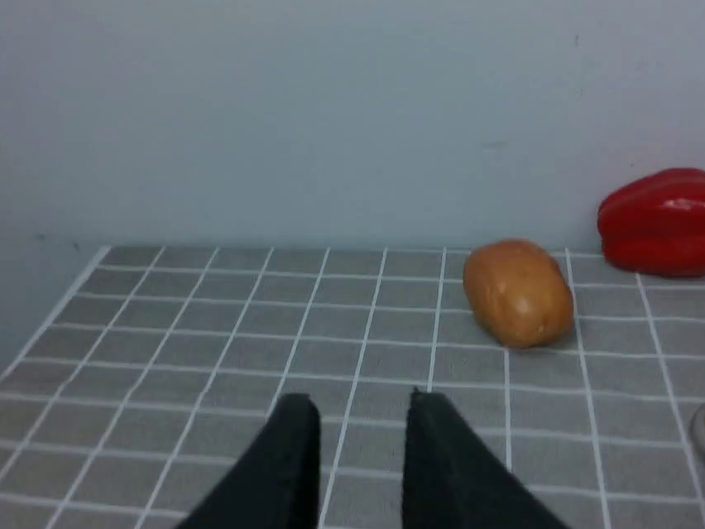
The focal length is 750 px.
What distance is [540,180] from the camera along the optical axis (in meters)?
0.57

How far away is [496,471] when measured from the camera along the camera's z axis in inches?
3.58

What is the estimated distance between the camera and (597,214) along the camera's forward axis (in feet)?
1.90

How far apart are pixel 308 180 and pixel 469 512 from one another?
525 millimetres

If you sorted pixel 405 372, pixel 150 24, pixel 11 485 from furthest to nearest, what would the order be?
pixel 150 24
pixel 405 372
pixel 11 485

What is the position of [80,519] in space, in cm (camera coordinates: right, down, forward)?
(-14.4, 13.5, 39.6)

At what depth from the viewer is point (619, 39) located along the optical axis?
1.647 ft

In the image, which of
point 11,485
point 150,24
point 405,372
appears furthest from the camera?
point 150,24

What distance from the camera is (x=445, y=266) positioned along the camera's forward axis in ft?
1.90

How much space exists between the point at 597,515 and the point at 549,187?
269 millimetres

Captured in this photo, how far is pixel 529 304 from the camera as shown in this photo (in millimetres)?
464

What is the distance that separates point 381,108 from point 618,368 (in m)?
0.25

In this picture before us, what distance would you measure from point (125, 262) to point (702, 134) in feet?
1.48

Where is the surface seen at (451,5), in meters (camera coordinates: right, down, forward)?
(0.066, -0.174, 0.503)

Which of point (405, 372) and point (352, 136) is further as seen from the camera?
point (352, 136)

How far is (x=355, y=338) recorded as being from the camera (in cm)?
51.5

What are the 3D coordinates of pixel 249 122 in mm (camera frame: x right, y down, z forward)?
(-79, -109, 572)

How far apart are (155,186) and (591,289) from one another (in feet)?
1.16

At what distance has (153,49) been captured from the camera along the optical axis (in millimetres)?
550

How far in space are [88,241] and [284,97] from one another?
0.23m

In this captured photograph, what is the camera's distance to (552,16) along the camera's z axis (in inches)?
19.64

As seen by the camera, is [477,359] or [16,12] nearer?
[477,359]
